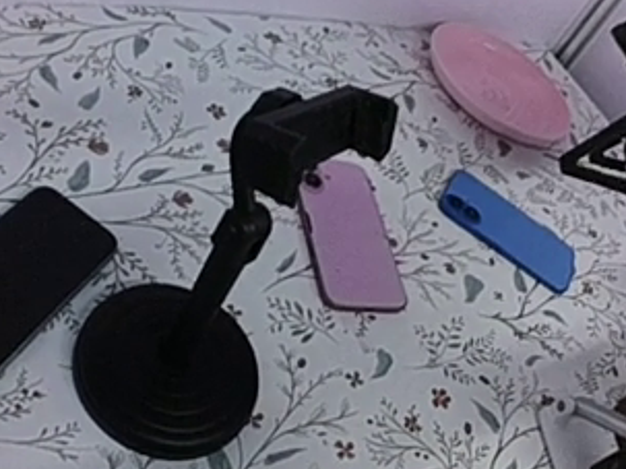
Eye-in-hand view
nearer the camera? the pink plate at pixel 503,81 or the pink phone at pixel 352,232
The pink phone.
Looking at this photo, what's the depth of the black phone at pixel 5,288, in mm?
388 millimeters.
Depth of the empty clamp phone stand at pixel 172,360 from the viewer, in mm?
389 millimeters.
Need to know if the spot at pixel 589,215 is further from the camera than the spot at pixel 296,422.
Yes.
